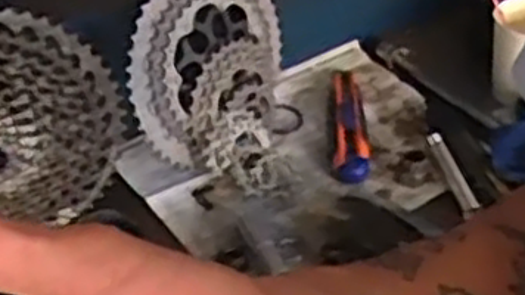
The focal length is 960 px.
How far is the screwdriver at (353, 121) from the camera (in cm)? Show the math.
Edge pixels: (350, 71), (351, 184)
Actual size across the view: about 10.5 cm
Size in the image = sqrt((351 - 350)^2 + (184 - 71)^2) = 113 px
Distance from the camera = focal length * actual size / size in the image = 960 * 10.5 / 113 = 89.2 cm
